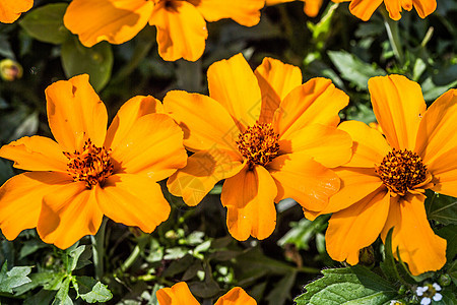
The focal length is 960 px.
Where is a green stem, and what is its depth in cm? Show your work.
Pixel: (99, 249)
Opposite edges: (98, 279), (104, 218)
Size in pixels = √((104 − 98)² + (279 − 218)²) = 61 px
Physical size ≈ 1.6 cm
Distance = focal length × physical size ÷ size in pixels = 960 × 1.6 ÷ 61 = 25.2 cm
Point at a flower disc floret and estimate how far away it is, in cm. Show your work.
Pixel: (402, 171)
Opposite edges: (375, 169), (427, 174)
Size in pixels = √((427 − 375)² + (174 − 169)²) = 52 px
Physical size ≈ 1.3 cm
Distance = focal length × physical size ÷ size in pixels = 960 × 1.3 ÷ 52 = 24.0 cm
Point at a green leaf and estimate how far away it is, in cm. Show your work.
Pixel: (353, 68)
Opposite edges: (327, 53), (385, 74)
Size in pixels = √((385 − 327)² + (74 − 53)²) = 62 px
Physical size ≈ 1.9 cm
Distance = focal length × physical size ÷ size in pixels = 960 × 1.9 ÷ 62 = 29.4 cm
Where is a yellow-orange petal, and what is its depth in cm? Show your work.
Pixel: (414, 236)
Opposite edges: (398, 201), (431, 270)
Size in pixels = √((431 − 398)² + (270 − 201)²) = 76 px
Physical size ≈ 1.8 cm
Distance = focal length × physical size ÷ size in pixels = 960 × 1.8 ÷ 76 = 22.7 cm
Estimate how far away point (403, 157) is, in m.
0.241
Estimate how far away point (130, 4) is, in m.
0.259
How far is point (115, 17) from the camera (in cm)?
25.7
